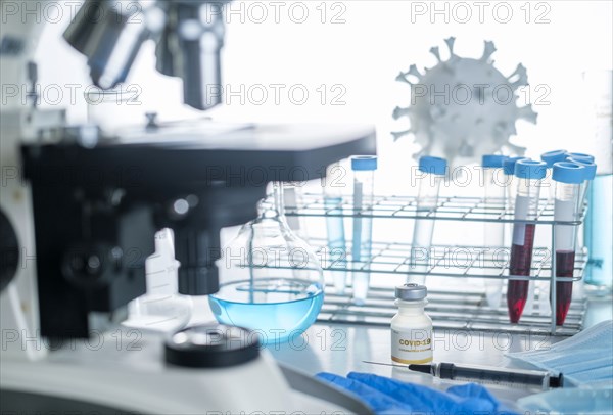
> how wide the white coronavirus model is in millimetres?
105 millimetres
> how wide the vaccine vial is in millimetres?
26 millimetres
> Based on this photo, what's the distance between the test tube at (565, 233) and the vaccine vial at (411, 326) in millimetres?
140 millimetres
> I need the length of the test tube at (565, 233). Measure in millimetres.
112 millimetres
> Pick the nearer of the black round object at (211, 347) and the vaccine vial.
The black round object
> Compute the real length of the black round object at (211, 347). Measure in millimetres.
48 millimetres
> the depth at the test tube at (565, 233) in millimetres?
951 millimetres
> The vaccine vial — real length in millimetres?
51 millimetres
